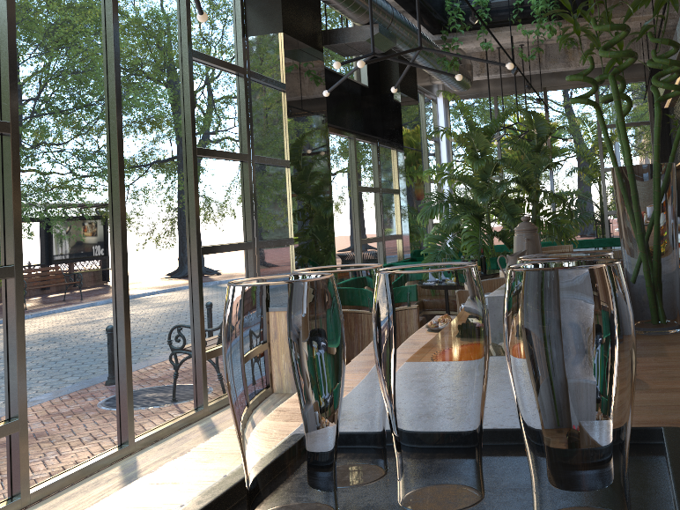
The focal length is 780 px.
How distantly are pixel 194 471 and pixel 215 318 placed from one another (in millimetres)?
5540

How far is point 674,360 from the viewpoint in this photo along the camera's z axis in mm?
1922

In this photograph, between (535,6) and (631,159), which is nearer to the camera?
(631,159)

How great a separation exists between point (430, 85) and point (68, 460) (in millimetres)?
10568

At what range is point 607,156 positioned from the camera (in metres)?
14.1

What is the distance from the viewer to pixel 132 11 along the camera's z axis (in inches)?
232

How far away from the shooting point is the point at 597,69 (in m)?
13.9

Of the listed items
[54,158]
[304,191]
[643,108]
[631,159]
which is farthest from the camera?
[643,108]

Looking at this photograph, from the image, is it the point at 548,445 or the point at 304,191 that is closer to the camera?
the point at 548,445

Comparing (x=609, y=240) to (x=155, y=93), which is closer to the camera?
(x=155, y=93)

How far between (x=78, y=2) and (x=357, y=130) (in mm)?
5135

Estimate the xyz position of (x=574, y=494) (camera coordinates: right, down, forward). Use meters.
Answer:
(0.18, 0.18, 0.59)

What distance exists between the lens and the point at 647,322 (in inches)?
90.5

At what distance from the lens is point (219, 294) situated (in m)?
6.99

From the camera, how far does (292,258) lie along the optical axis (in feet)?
24.2

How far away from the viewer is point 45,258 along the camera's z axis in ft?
16.6

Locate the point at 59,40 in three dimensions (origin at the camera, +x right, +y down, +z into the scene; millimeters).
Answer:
(-1780, -1379, 5168)

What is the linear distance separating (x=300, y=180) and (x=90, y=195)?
251cm

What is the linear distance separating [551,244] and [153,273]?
387 inches

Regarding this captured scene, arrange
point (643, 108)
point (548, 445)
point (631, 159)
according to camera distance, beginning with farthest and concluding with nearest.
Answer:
point (643, 108), point (631, 159), point (548, 445)

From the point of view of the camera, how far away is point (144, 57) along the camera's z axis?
601cm

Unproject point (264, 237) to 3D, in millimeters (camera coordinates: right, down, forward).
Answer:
(-690, -173, 7478)

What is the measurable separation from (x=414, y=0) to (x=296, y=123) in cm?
264
